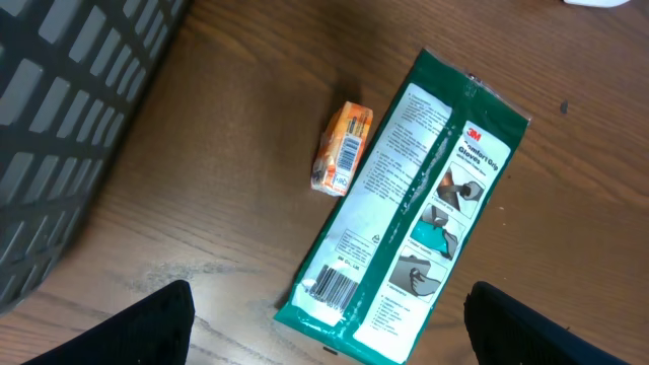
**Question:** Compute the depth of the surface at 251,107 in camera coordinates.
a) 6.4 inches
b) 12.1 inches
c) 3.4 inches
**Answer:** b)

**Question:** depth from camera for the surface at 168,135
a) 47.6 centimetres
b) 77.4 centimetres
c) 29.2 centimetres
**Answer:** c)

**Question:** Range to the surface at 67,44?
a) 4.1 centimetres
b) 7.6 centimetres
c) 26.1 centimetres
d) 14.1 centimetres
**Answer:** d)

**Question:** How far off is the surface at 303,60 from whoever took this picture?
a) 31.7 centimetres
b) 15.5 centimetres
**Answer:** a)

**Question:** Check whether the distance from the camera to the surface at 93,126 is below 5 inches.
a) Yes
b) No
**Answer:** b)

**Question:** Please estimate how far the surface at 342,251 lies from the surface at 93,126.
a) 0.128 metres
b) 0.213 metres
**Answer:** b)

